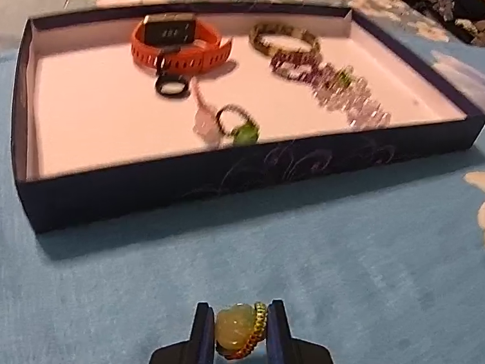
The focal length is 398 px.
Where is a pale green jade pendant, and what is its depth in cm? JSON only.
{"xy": [234, 330], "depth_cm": 12.2}
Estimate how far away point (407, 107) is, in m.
0.285
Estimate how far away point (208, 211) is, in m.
0.185
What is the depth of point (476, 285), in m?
0.177
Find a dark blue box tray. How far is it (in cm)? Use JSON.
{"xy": [130, 198], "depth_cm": 16.9}
